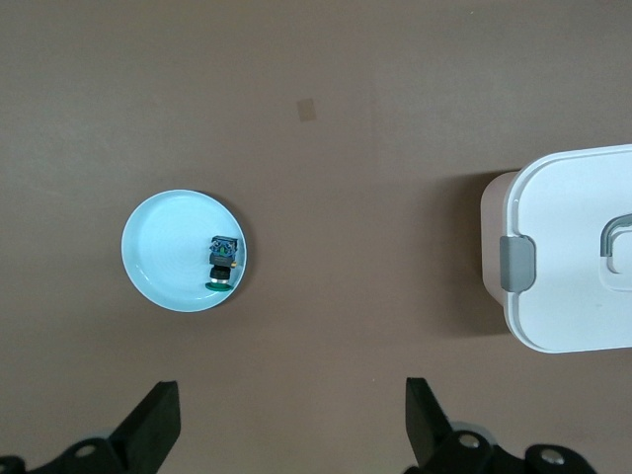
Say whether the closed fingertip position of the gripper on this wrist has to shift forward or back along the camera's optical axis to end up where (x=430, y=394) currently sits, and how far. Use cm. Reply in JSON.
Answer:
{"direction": "back", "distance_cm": 3.1}

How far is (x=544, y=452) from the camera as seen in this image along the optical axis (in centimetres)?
9.6

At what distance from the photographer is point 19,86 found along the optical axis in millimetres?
540

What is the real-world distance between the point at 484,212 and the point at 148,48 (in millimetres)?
527

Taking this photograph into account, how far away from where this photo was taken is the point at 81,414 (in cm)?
63.0

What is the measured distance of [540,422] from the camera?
2.091ft

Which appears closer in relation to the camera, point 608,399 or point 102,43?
point 102,43

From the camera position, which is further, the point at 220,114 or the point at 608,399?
the point at 608,399

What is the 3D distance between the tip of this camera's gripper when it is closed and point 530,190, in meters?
0.375

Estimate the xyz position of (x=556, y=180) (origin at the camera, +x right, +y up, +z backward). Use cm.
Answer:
(26.2, 6.8, -42.0)

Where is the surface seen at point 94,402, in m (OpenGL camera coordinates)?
(-0.371, -0.266, -0.627)

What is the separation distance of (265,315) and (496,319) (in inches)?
14.43

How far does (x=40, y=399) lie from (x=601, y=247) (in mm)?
844

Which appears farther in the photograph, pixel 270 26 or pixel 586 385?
pixel 586 385

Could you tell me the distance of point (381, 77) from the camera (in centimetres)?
54.1

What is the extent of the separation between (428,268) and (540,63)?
1.089ft

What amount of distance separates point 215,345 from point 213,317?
4.7 cm

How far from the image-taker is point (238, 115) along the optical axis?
1.799 feet

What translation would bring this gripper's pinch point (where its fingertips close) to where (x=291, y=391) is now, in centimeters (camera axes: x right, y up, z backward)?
(-3.4, -18.3, -46.1)

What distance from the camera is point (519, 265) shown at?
1.431ft

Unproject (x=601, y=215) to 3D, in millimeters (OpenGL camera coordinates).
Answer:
(319, 29, -428)

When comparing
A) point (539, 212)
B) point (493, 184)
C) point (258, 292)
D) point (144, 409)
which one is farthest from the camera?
point (258, 292)

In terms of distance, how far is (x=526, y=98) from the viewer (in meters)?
0.546

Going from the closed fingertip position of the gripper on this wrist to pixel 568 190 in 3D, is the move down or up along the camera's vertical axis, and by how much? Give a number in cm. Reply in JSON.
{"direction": "up", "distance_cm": 11.9}

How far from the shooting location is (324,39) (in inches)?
20.91

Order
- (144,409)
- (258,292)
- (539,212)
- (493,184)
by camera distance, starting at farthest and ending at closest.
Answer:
(258,292) → (493,184) → (539,212) → (144,409)

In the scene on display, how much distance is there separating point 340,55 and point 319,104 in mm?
72
